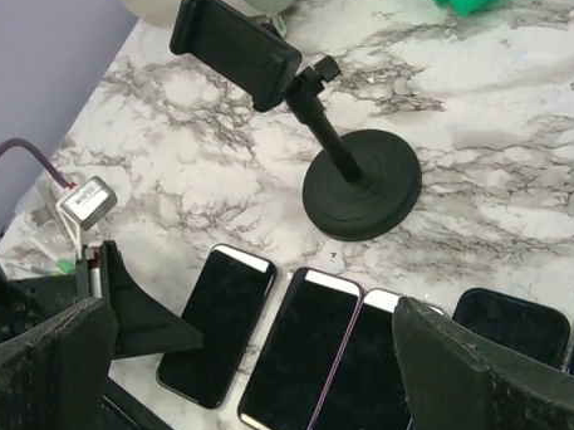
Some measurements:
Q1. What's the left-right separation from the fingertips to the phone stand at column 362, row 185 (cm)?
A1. 8.9cm right

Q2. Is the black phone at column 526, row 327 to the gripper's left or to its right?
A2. right

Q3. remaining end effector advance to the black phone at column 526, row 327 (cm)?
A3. 9.4cm

